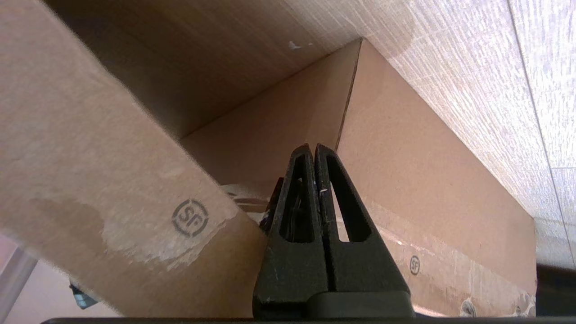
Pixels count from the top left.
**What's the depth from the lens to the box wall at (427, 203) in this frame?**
0.19 m.

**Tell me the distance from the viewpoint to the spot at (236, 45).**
0.20 m.

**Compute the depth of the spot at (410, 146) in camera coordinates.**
0.18 m.

